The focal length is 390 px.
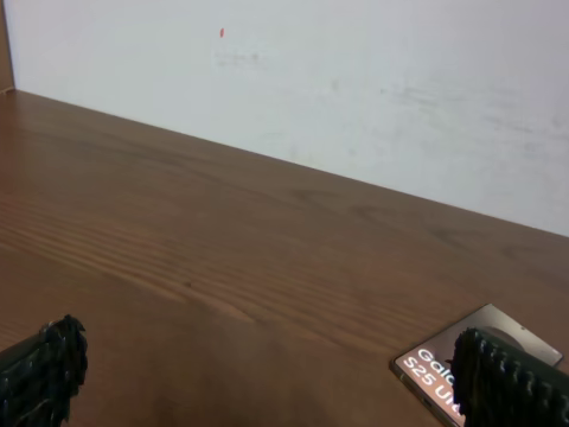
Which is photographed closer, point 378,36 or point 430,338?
point 430,338

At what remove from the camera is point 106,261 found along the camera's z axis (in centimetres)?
34.2

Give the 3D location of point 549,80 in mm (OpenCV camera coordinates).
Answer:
(345, -174, 511)

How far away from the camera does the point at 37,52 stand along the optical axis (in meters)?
0.597

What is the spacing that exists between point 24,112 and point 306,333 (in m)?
0.543

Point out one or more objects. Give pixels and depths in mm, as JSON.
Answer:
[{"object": "pale wall", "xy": [362, 83], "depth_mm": 546}]

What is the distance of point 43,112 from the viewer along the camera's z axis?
0.579 m

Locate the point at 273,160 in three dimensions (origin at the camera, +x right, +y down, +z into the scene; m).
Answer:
(-0.018, -0.083, 0.607)

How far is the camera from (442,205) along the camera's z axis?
0.603m

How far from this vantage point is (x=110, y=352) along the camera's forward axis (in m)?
0.267

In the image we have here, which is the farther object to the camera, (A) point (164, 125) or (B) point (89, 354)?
(A) point (164, 125)

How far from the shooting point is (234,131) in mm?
608

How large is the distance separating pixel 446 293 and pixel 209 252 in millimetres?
254

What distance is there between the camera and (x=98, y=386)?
0.246m

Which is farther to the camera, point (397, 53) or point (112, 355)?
point (397, 53)

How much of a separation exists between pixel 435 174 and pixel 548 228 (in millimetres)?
196

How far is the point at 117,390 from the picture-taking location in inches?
9.67

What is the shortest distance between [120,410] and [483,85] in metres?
0.554
